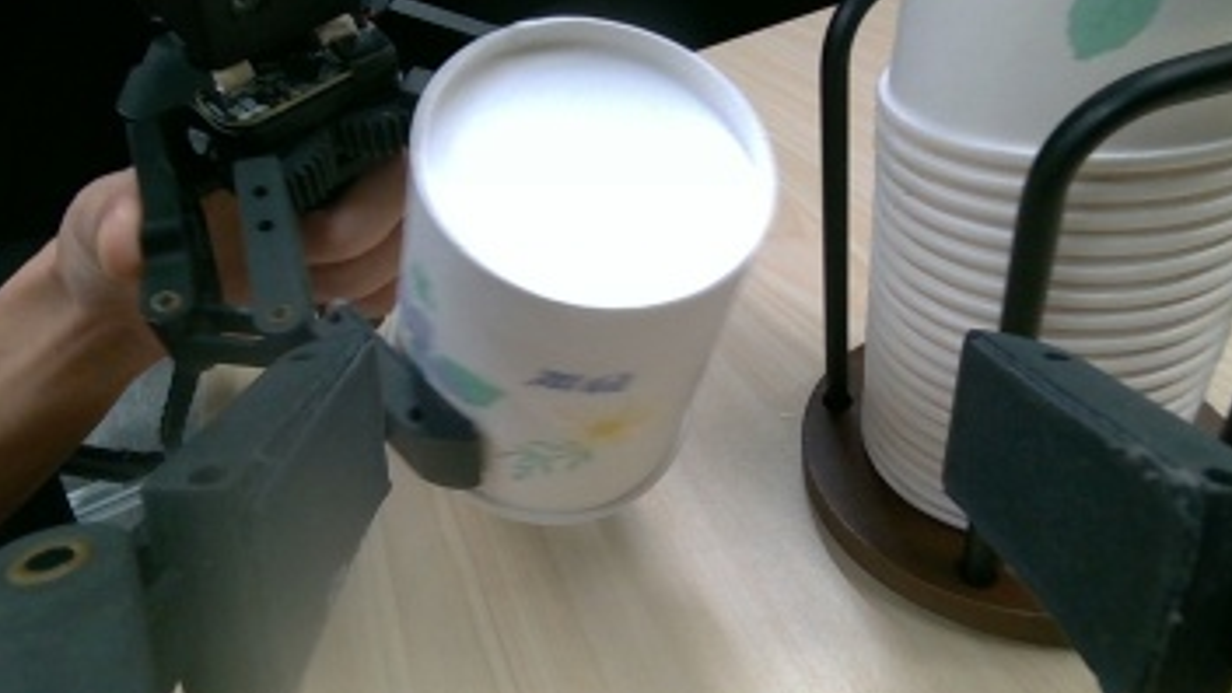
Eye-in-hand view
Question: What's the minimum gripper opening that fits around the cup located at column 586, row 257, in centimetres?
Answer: Looks like 4.9 centimetres.

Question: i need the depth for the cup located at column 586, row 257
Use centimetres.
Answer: Estimated at 10.5 centimetres.

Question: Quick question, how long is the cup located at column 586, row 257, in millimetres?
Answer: It comes to about 94 millimetres.

